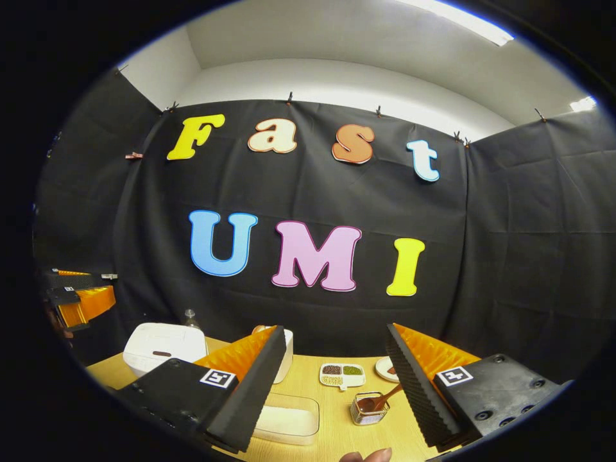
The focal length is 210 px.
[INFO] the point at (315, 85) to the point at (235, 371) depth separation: 996 millimetres
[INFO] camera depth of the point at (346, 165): 925 millimetres
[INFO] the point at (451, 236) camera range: 880 millimetres
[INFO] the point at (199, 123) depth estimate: 853 millimetres
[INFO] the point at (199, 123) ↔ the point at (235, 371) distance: 1210 millimetres
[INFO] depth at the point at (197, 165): 858 millimetres
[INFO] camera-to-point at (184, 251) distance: 828 millimetres
